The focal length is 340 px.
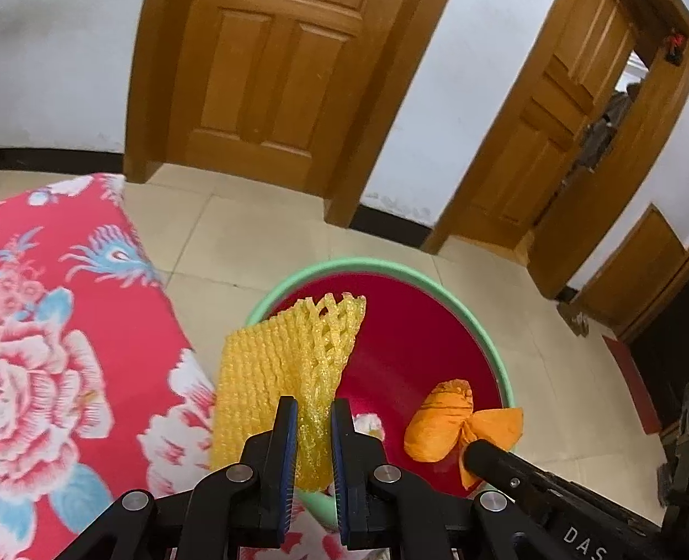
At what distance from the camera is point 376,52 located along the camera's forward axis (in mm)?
1131

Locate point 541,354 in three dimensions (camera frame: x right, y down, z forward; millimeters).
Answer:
(911, 314, 1353)

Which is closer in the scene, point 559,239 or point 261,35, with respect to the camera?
point 261,35

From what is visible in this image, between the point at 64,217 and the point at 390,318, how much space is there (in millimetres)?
342

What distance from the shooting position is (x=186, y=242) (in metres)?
1.05

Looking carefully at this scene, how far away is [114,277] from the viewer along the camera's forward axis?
200 millimetres

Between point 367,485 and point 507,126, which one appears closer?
point 367,485

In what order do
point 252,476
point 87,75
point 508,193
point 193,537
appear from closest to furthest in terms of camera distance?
point 193,537, point 252,476, point 87,75, point 508,193

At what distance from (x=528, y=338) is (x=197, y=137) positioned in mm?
1722

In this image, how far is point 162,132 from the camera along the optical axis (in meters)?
1.21

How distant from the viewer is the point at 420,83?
1.04 meters

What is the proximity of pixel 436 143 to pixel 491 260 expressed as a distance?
851 millimetres

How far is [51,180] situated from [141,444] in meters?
1.57

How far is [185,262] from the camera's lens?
3.239ft

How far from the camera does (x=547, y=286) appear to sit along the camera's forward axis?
1775mm

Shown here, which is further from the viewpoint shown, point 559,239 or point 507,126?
point 559,239

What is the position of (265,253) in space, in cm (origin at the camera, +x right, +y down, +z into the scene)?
(-27.0, -9.4, 114.6)

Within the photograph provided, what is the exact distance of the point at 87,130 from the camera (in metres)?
1.01

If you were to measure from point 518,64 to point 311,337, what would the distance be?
1364mm

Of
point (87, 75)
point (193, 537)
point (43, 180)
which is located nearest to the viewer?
point (193, 537)

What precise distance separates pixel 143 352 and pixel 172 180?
135.0 cm

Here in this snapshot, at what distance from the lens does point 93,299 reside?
0.18m

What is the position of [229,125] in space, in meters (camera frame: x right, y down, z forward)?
(-0.471, -0.673, 1.297)
